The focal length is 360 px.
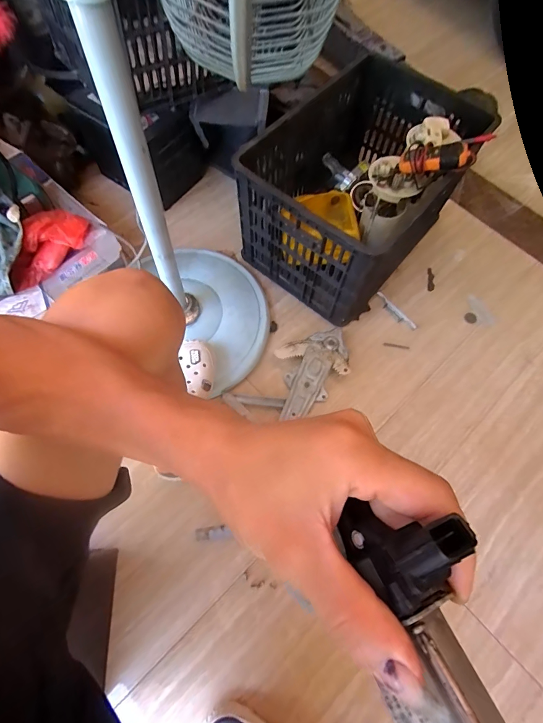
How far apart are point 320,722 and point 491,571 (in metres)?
0.388

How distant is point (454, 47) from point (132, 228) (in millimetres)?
1297

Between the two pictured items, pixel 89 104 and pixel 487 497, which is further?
pixel 89 104

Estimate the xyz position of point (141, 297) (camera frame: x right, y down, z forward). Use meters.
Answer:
(-0.107, -0.053, 0.300)

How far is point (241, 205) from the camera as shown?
740 millimetres

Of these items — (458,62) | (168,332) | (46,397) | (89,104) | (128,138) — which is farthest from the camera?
(458,62)

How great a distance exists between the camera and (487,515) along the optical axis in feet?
2.305

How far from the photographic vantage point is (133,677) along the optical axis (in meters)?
0.594

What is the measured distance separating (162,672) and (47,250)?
31.10 inches

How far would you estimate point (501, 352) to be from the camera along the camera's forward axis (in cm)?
82.8

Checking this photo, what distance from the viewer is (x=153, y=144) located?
810mm

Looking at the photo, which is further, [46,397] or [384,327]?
[384,327]

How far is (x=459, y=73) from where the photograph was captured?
1.179 metres

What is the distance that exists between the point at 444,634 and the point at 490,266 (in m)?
0.981

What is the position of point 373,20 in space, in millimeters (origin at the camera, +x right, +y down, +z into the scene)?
(413, -1378, 1464)

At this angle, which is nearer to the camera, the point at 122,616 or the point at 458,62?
the point at 122,616

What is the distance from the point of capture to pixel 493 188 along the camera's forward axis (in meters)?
1.026

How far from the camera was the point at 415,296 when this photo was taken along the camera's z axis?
88.3 centimetres

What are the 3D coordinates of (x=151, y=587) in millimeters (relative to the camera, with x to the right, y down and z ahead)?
(-213, 403, 645)

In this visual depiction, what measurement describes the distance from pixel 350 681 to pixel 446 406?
0.530m

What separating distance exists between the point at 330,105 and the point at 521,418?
819 mm

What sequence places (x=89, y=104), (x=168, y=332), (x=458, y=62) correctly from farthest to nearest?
(x=458, y=62) → (x=89, y=104) → (x=168, y=332)

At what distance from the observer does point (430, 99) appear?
801mm
